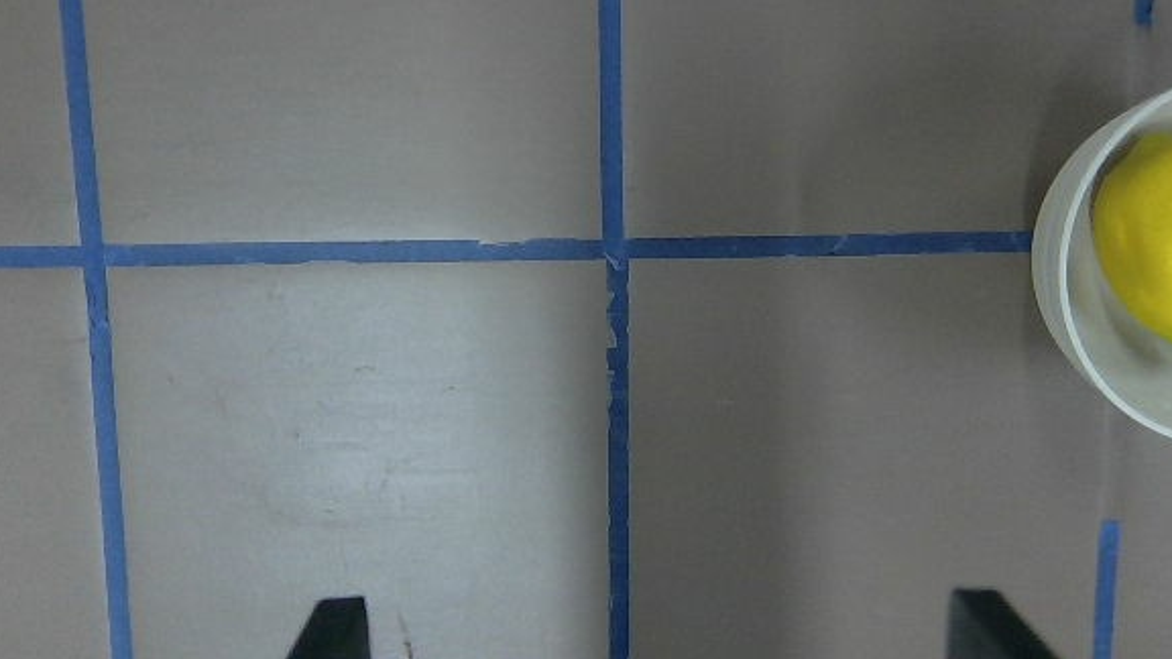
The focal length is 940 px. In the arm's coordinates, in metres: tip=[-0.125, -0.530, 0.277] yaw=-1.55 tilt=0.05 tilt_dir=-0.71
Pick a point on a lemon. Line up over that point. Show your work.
Lemon: at (1158, 204)
Where the gripper would land: (591, 350)
Gap right in the image ≈ 0.235 m
Gap up in the image ≈ 0.064 m
Image right, in the arm's axes = (cos(yaw), sin(yaw)) = (cos(-1.55), sin(-1.55)) = (0.021, -1.000)
Image up, in the arm's axes = (-sin(yaw), cos(yaw)) = (1.000, 0.021)
Move = gap right × image right + gap up × image up = 0.235 × (0.021, -1.000) + 0.064 × (1.000, 0.021) = (0.069, -0.234) m
Target = tip + move = (-0.125, -0.530) + (0.069, -0.234) = (-0.056, -0.764) m
Distance to move = √(0.069² + (-0.234)²) = 0.244 m
Already lined up (within 0.02 m)? 0.244 ≥ 0.02, so no
